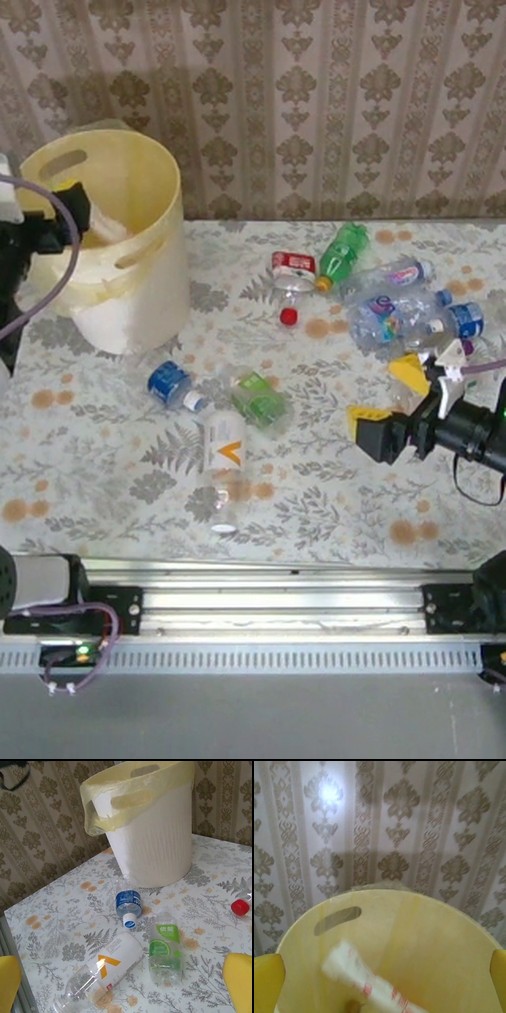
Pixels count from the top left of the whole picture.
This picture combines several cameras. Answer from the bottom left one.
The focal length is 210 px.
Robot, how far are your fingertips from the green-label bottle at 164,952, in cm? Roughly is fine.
Close to 29 centimeters.
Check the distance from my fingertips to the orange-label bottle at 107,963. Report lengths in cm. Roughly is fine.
Approximately 29 centimeters.
